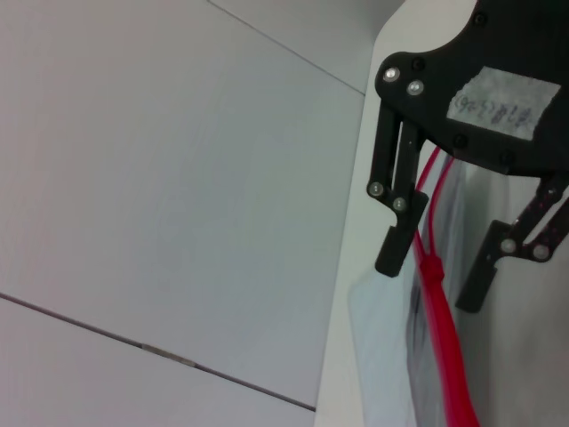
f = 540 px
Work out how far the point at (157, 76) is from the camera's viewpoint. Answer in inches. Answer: Somewhere near 20.1 inches.
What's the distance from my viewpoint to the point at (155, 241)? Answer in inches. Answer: Somewhere near 17.8 inches.
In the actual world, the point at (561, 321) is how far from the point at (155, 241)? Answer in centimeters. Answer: I get 30.3 centimeters.
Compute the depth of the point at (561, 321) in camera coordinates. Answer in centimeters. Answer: The camera is 27.6 centimeters from the point at (561, 321).
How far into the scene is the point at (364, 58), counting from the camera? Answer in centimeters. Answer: Its depth is about 67.4 centimeters.
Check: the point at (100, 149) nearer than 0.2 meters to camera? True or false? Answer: False
